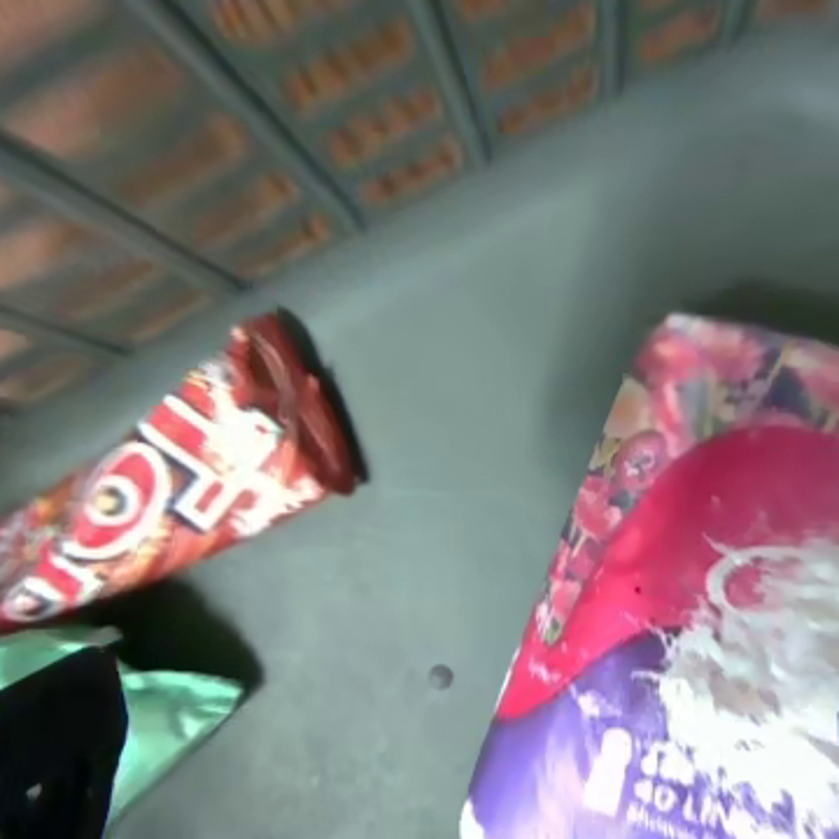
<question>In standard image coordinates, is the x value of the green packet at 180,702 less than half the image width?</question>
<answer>yes</answer>
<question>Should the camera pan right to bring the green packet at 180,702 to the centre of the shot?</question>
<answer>no</answer>
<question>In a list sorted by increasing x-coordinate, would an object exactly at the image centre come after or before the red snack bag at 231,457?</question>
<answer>after</answer>
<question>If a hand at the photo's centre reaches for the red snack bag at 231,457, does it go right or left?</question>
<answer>left</answer>
